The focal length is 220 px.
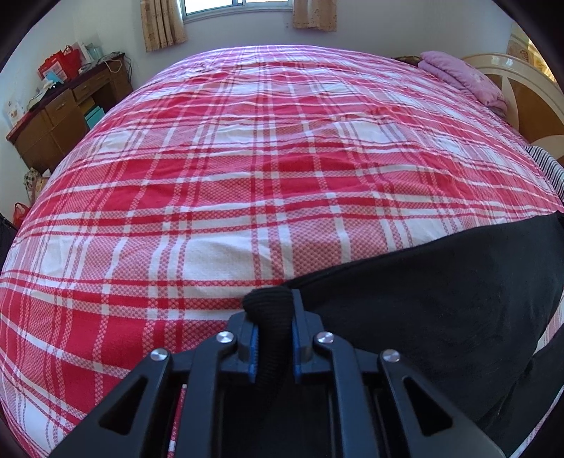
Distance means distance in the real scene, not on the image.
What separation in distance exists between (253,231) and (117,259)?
0.099m

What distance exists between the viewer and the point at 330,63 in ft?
1.624

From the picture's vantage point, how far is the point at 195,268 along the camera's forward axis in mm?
120

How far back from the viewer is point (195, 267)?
12.1cm

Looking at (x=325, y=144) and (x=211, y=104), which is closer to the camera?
(x=325, y=144)

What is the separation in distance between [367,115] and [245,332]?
0.310 meters

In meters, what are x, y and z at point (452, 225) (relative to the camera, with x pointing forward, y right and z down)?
(0.153, 0.155, -0.006)

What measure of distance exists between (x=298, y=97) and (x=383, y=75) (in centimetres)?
43.8

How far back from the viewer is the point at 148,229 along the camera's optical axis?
13.6 cm

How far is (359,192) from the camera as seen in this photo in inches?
6.54

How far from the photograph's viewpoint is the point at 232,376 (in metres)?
0.058

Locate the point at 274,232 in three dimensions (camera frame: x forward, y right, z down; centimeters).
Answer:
(13.9, -0.5, 0.2)

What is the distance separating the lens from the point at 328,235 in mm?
139

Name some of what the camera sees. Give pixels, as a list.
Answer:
- curtained window [239,6]
- brown desk [65,112]

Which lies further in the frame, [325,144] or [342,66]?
[342,66]

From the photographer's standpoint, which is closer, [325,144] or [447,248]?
[447,248]

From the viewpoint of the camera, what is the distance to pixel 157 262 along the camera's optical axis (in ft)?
0.394

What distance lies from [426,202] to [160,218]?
0.225m
